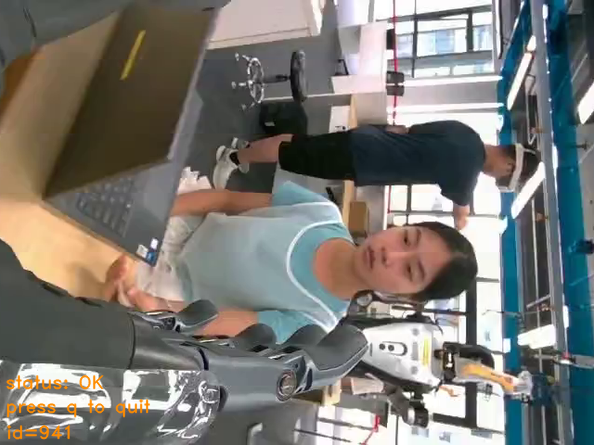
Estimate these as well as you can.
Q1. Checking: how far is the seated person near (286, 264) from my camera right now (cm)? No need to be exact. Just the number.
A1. 93

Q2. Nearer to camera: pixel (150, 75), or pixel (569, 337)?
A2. pixel (150, 75)

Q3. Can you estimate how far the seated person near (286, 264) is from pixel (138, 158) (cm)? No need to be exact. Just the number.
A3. 61

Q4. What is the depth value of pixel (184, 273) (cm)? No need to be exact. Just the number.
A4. 101

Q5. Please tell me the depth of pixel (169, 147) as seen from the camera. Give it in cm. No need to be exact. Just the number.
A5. 33

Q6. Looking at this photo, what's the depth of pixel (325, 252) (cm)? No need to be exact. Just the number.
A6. 93

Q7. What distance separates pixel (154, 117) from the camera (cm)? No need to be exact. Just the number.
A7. 37

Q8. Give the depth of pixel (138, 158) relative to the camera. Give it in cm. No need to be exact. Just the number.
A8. 35

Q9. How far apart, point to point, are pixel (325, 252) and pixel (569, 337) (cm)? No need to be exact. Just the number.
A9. 426

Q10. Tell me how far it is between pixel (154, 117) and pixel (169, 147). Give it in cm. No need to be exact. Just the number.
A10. 6

